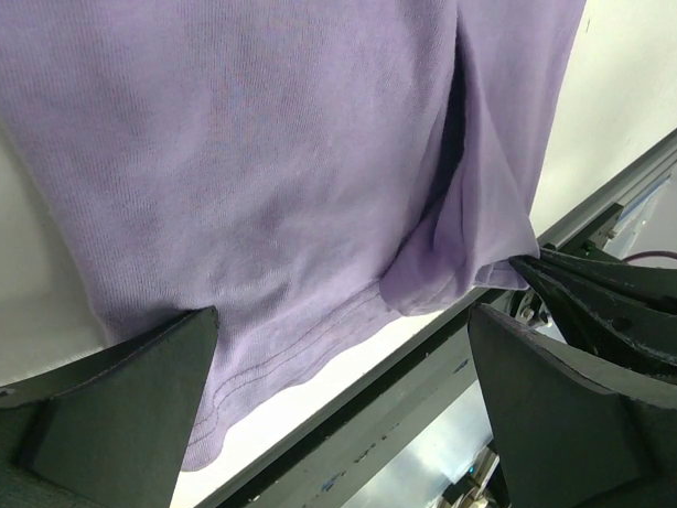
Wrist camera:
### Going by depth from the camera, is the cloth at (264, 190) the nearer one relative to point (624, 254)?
yes

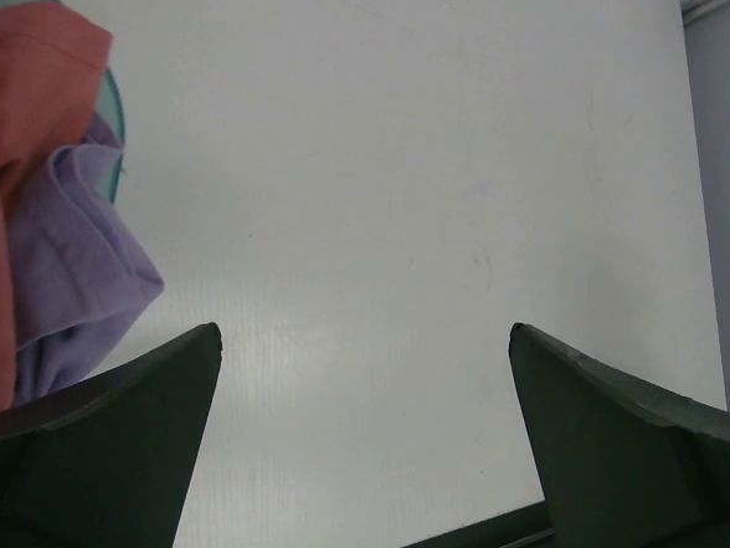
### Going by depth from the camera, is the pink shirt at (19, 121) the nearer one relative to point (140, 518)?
no

